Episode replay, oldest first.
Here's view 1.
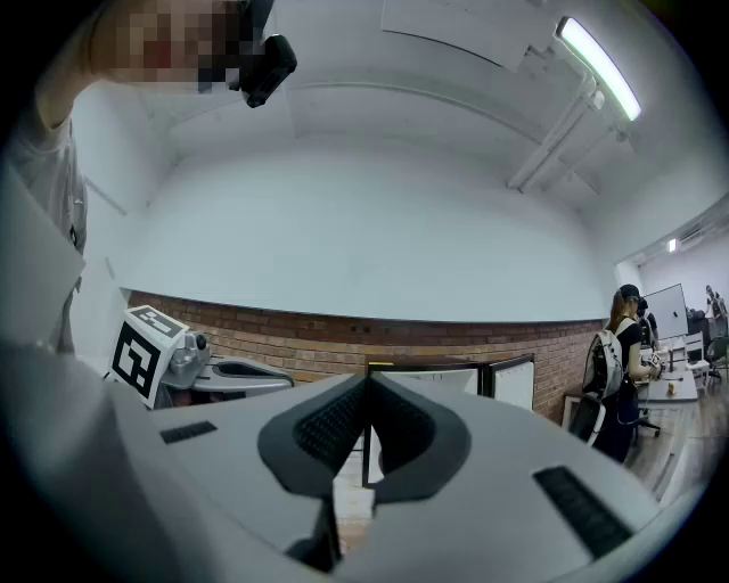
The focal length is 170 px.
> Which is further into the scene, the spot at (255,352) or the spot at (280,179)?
It's the spot at (280,179).
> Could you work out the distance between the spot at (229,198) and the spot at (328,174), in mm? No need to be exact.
roughly 755 mm
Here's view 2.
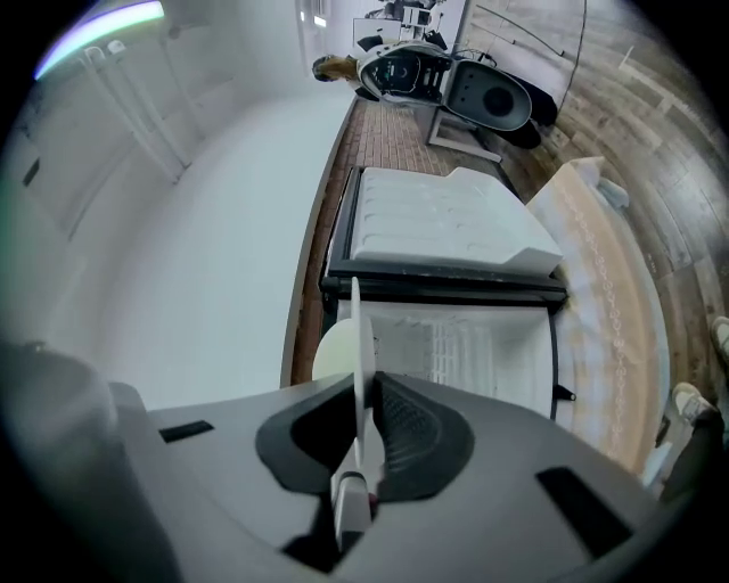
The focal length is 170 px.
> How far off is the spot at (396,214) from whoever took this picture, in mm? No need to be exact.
Its depth is about 311 mm.
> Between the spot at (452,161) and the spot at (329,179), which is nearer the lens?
Closer: the spot at (329,179)
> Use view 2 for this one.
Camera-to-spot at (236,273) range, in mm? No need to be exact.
Estimated at 577 mm.
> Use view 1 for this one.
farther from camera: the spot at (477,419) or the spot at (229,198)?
I'd go with the spot at (229,198).
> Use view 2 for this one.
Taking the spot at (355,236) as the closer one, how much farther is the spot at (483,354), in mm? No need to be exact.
About 141 mm.
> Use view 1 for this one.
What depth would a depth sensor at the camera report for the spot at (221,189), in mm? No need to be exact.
The depth is 994 mm.
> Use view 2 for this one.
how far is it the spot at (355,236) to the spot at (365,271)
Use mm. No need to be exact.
I get 80 mm.
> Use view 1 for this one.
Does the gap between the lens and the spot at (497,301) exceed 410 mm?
yes
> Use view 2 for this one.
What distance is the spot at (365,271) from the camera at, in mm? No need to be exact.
The depth is 212 mm.
